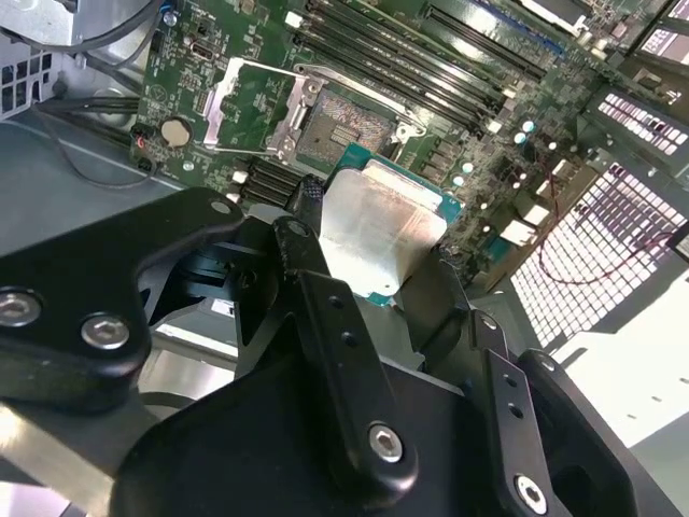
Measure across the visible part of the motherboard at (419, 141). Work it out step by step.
True size ≈ 31.7 cm
Endpoints: (135, 141), (576, 141)
Apparent size = 576 - 135 = 441 px
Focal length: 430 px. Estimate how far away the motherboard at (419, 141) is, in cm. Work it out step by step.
Distance from the camera = focal length × true size / apparent size = 430 × 31.7 / 441 = 30.9 cm
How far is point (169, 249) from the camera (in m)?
0.08
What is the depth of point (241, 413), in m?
0.06
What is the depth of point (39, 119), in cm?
30.7
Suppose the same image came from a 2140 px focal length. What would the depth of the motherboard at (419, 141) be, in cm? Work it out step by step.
Distance from the camera = focal length × true size / apparent size = 2140 × 31.7 / 441 = 153.8 cm
